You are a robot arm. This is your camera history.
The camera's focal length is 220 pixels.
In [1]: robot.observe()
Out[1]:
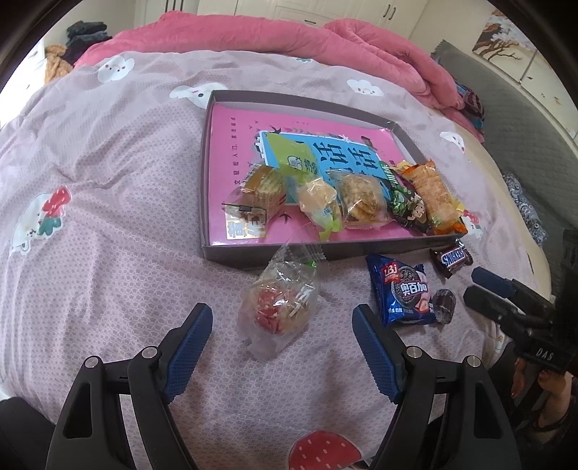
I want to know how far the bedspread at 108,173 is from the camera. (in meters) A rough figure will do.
Depth: 0.17 metres.
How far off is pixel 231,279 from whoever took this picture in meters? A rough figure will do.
Somewhere near 0.14 metres.
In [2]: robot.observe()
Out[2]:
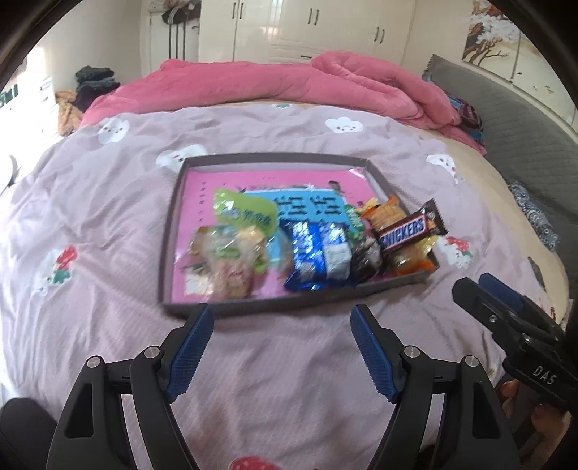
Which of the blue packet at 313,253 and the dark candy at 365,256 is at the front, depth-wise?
Going with the blue packet.
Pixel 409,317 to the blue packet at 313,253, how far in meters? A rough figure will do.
The distance is about 0.14 metres.
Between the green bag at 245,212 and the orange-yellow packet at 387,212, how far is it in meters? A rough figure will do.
~0.16 metres
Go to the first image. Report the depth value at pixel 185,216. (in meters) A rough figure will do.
The camera is 0.16 metres from pixel 185,216.
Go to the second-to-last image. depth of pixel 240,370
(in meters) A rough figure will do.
Looks like 0.12 metres.
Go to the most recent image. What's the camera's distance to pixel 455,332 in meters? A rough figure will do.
It's roughly 0.19 metres from the lens.
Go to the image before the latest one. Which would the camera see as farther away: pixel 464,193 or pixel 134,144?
Farther: pixel 464,193
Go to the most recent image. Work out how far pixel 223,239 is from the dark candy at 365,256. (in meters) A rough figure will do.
I get 0.14 metres.
